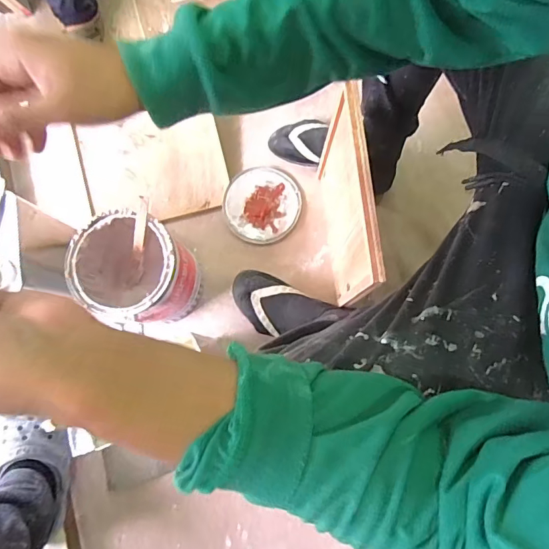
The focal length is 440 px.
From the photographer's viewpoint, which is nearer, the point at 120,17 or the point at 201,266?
the point at 201,266

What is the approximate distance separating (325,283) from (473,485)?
595 mm

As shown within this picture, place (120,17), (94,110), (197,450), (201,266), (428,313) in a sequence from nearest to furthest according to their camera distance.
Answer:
1. (197,450)
2. (94,110)
3. (428,313)
4. (201,266)
5. (120,17)

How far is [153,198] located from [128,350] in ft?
2.134

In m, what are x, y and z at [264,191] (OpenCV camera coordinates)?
(-0.017, -0.169, 0.872)

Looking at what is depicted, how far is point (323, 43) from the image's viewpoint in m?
0.336

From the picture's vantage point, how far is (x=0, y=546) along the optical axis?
548 mm

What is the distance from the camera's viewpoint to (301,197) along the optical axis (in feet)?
2.860

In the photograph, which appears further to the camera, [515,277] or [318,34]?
[515,277]

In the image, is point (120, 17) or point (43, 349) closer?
point (43, 349)

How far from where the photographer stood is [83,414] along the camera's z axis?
0.713 feet

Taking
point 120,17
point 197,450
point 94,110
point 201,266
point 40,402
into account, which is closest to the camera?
point 40,402

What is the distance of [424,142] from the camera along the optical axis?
861mm

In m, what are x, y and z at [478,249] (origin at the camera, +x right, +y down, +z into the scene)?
(0.197, -0.025, 0.407)

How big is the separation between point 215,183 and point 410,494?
2.335 ft

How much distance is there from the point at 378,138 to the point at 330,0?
1.413 ft

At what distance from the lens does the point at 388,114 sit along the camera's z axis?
27.04 inches

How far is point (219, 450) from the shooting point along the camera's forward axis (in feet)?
0.769

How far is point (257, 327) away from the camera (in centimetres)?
80.5

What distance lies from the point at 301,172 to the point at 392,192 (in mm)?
188

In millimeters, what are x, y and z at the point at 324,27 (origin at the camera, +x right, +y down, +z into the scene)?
(39, -191, 325)

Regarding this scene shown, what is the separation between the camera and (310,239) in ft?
2.820

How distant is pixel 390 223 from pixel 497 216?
1.420 feet
